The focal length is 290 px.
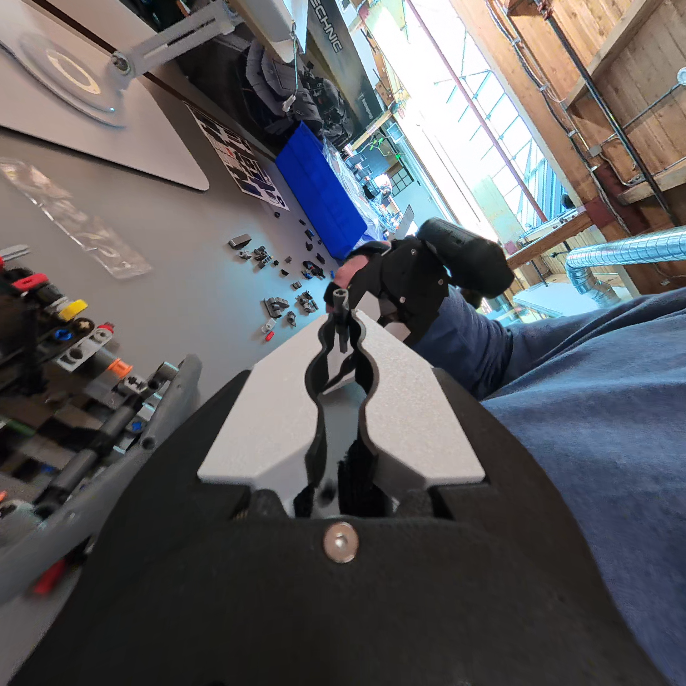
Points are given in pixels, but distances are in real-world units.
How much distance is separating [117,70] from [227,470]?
43.5cm

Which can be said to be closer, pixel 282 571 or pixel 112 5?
pixel 282 571

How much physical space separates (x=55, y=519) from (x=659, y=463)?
1.074 ft

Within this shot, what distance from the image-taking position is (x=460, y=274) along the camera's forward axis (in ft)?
0.680

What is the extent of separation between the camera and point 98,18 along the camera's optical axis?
0.352 m

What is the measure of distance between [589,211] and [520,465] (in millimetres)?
4687

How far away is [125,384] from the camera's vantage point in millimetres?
145

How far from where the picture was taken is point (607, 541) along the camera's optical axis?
0.597 feet

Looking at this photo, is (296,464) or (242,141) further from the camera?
(242,141)

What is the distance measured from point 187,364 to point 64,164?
0.607 feet

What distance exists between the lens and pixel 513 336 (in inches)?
17.37

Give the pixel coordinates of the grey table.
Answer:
(178, 259)

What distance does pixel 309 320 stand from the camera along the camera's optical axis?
1.299ft

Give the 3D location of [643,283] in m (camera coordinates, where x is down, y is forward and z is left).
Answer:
(-0.699, 3.384, -3.531)

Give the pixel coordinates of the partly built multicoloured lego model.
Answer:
(74, 371)

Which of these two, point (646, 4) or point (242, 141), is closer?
point (242, 141)

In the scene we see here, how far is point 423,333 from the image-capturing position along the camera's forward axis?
0.281 metres

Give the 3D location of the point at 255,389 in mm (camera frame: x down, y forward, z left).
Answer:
(14, 86, 26)

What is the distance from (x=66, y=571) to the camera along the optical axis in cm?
11.2
